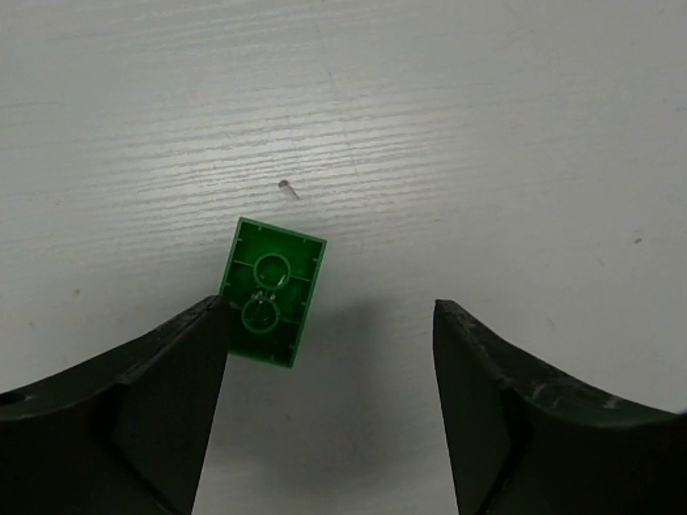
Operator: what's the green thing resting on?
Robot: a white wood-grain surface
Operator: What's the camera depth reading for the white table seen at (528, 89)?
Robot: Approximately 20.9 cm.
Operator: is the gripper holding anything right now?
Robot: no, its jaws are open
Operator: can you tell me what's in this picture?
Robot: a green toy brick lies with its hollow underside showing on a white wood-grain surface, with two dark gripper fingers reaching in from the bottom.
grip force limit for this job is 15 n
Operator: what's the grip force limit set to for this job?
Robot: the grip force limit is 15 n.
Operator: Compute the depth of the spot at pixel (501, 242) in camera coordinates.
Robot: Approximately 21.2 cm.
